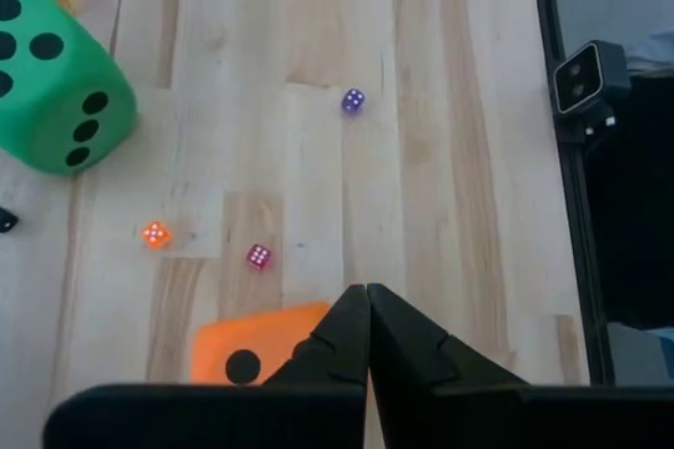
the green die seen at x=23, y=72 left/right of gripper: left
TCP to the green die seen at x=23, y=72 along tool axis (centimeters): 13
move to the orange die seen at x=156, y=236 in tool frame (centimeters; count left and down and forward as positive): (13, 4, 15)
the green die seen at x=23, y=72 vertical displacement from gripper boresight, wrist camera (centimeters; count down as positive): -6
